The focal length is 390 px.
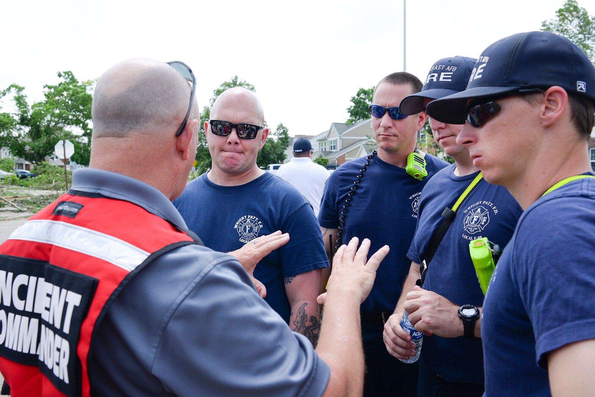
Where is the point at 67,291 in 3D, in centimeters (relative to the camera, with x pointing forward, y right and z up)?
(117, -70, -28)

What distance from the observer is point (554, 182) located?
138 cm

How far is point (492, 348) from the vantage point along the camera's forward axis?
4.37 ft

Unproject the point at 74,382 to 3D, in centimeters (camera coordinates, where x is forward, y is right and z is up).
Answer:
(112, -65, -54)

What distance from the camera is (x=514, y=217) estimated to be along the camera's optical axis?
2.10 m

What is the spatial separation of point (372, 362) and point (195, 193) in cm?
197

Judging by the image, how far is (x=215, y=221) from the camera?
2.96m

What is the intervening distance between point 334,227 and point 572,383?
8.65ft

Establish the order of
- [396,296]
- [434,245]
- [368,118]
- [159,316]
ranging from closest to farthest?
[159,316]
[434,245]
[396,296]
[368,118]

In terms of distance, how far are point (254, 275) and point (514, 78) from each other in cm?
208

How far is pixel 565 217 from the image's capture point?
1085 mm

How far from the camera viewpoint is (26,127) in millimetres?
50812

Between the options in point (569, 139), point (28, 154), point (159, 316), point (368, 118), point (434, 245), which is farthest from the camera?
point (368, 118)

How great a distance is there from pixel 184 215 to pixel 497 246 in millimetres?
2253

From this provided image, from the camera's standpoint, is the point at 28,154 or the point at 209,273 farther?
the point at 28,154

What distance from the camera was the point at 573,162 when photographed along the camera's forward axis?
136 centimetres

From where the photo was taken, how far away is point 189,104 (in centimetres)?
161

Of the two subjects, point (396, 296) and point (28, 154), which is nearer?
point (396, 296)

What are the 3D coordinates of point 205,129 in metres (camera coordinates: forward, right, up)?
(3.40, -0.81, 0.61)

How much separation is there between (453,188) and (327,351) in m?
1.55

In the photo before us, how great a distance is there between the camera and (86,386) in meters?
1.13

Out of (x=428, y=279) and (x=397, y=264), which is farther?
(x=397, y=264)

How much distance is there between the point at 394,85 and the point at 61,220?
2.82m
